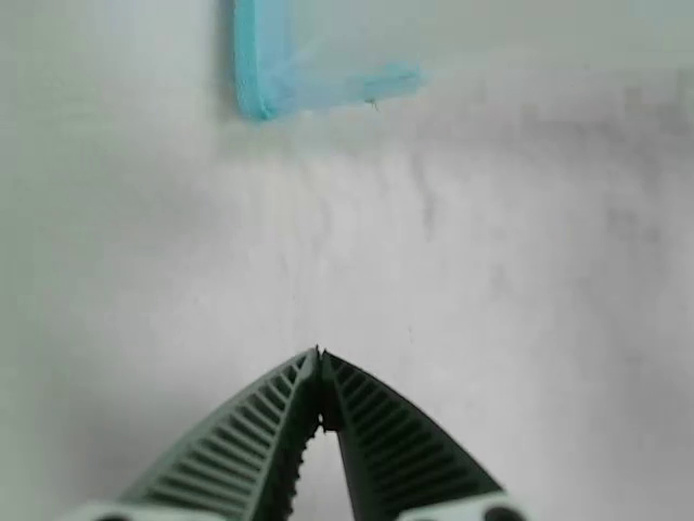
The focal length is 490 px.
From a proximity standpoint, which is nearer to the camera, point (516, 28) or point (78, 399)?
point (516, 28)

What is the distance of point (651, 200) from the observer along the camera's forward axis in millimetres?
180

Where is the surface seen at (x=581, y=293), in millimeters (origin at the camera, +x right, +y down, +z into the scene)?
(90, 12, 189)

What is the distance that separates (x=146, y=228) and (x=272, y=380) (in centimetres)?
11.6

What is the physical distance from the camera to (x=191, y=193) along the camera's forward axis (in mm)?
196

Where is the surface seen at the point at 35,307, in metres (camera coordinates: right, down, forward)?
(-0.136, 0.020, 0.213)

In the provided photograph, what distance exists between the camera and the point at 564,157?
0.180 meters

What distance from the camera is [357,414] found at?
0.104m

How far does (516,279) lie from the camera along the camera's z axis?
0.190 m

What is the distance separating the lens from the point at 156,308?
0.679ft

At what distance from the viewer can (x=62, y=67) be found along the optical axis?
0.193 m

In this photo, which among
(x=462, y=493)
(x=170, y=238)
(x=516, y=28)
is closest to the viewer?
(x=462, y=493)

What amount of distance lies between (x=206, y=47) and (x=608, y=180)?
0.158 meters

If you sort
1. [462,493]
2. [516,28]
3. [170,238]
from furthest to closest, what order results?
1. [170,238]
2. [516,28]
3. [462,493]

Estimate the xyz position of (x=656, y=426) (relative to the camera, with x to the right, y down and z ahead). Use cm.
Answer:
(12.3, 6.6, 19.6)

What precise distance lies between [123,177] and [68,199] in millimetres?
26

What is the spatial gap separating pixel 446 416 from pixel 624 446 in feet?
0.237

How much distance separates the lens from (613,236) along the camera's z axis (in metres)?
0.184

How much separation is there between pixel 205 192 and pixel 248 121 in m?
0.033

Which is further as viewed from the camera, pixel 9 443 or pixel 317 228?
pixel 9 443

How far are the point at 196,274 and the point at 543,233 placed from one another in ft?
0.455

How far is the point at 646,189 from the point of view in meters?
0.180

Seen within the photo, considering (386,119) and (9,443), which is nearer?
(386,119)
